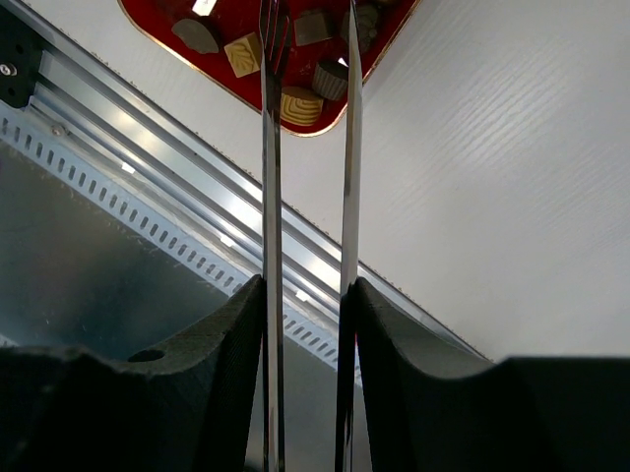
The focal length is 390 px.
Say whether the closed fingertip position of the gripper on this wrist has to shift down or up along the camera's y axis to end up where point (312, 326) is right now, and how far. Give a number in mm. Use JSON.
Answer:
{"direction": "down", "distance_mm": 75}

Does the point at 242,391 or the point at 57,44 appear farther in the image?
the point at 57,44

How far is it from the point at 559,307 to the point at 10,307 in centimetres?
63.7

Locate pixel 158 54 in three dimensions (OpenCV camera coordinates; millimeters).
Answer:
(-114, -131, 277)

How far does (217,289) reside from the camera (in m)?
0.40

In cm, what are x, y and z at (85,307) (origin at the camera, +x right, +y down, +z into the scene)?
(-28.1, 8.7, 46.5)

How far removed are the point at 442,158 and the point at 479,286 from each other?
0.398ft

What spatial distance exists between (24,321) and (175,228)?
0.33 m

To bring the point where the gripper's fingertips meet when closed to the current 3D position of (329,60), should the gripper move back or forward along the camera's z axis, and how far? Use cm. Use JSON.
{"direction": "forward", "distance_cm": 9.5}

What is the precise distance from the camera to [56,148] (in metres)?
0.34

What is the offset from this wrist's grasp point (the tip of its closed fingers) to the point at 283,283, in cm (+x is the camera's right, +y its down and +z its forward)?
(-2.8, 2.8, 22.1)

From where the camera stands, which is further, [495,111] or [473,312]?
[473,312]

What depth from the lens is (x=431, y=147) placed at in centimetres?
27.0

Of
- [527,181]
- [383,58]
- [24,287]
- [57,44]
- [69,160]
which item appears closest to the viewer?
[383,58]

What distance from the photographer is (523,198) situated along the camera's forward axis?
0.28 m

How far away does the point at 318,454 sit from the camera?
21.06 inches

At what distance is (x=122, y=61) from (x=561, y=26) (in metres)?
0.29

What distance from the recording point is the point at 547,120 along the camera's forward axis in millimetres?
244

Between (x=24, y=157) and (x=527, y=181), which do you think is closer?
(x=527, y=181)

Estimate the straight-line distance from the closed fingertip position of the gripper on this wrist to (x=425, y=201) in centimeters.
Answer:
17.4

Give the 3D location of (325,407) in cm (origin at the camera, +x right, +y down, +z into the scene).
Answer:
(1.1, 21.0, 46.9)

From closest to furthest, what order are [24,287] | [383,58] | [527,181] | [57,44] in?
[383,58], [527,181], [57,44], [24,287]

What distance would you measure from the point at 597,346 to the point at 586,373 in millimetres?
382

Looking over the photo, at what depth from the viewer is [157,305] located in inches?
16.94

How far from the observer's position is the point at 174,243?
1.222 feet

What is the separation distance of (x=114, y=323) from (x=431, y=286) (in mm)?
378

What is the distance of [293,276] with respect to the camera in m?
0.36
